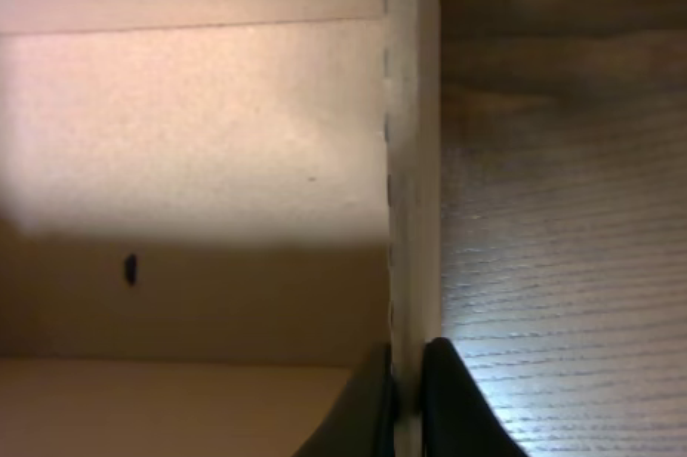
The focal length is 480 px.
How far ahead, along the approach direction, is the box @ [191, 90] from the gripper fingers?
Approx. 4.2 in.
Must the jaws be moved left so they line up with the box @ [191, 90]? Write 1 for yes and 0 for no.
1
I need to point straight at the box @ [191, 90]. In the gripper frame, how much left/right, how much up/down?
3.3 in to the left and 1.3 in up.
